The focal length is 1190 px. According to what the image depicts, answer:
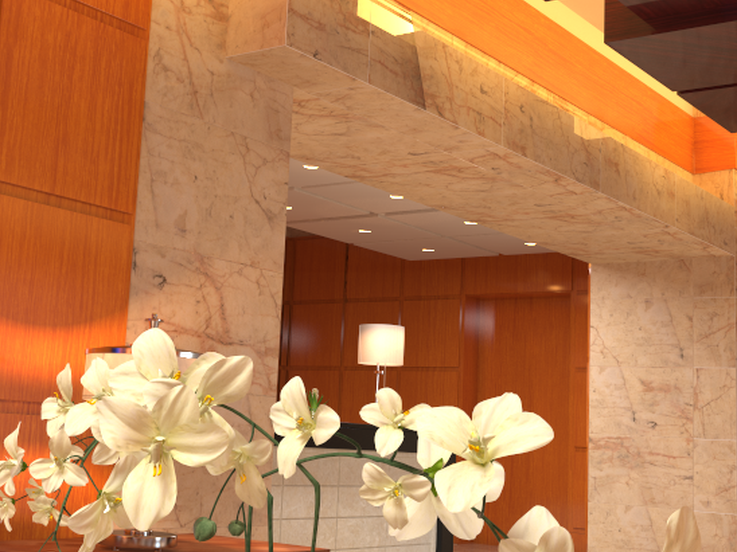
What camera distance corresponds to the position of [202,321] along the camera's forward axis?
5281 mm

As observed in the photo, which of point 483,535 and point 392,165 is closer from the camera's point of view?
point 392,165

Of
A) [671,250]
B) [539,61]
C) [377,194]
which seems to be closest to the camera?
[539,61]

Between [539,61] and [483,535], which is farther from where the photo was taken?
[483,535]

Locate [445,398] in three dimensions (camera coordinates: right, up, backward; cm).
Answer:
(84, -134, -1320)

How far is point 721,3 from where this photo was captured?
632 centimetres

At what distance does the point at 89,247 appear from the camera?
4681 millimetres

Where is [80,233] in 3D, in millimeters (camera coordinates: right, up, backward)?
(-1138, 169, -4645)

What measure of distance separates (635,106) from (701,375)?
7.95 feet

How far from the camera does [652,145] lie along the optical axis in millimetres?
9794

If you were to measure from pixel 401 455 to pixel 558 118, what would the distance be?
318cm

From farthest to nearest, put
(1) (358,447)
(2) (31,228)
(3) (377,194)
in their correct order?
(3) (377,194) > (2) (31,228) > (1) (358,447)

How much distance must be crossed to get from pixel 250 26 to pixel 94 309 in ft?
5.15

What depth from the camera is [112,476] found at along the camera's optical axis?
1086 mm

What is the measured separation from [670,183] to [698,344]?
1854mm

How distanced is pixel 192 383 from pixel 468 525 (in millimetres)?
317

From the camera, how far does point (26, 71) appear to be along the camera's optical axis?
4.45m

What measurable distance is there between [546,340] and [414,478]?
12.1m

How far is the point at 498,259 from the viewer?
13071mm

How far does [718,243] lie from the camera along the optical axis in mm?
9959

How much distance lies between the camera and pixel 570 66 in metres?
8.57

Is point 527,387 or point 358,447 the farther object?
point 527,387

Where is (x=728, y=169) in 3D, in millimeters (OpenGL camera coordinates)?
(3087, 917, -10420)
